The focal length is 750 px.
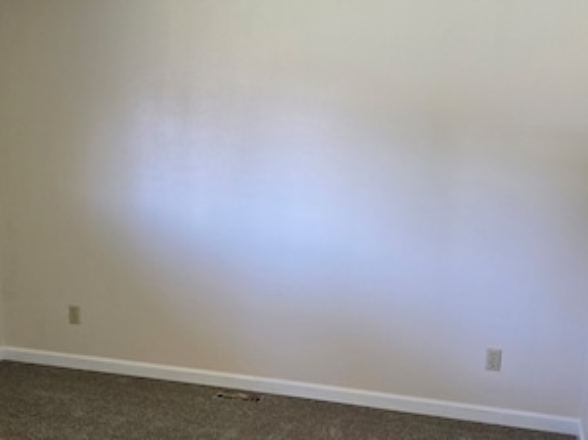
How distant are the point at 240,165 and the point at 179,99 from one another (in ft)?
1.64

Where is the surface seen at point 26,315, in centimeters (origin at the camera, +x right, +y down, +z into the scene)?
(-166, 59, 452)

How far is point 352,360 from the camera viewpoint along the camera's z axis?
4000 mm

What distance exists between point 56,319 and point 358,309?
1867 mm

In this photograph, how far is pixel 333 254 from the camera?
13.0 ft

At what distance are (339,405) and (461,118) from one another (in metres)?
1.58

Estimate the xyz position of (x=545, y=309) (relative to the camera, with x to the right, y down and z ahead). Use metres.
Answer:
(1.21, 0.44, 3.74)

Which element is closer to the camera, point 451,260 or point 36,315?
point 451,260

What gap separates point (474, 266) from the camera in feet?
12.5

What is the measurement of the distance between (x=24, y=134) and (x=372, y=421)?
8.52ft

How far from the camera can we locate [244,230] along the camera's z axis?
162 inches

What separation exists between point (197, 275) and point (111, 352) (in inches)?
29.7

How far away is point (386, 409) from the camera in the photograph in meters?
3.93

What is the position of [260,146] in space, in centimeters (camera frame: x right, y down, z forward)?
(-18, -38, 404)

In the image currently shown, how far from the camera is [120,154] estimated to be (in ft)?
14.0

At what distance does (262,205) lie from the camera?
406 centimetres

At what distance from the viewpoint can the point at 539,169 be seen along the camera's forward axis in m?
3.68

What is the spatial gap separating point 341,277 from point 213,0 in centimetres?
158

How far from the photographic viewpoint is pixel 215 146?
162 inches

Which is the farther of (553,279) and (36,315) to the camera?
(36,315)
